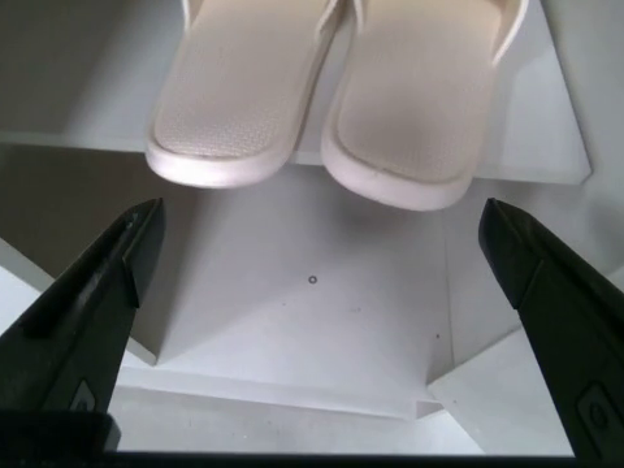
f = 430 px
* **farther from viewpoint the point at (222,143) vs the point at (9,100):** The point at (9,100).
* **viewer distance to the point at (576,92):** 0.213 metres.
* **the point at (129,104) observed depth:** 0.213 metres.
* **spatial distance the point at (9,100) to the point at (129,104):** 0.065 metres.
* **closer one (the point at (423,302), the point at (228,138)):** The point at (228,138).
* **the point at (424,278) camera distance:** 0.417 metres.
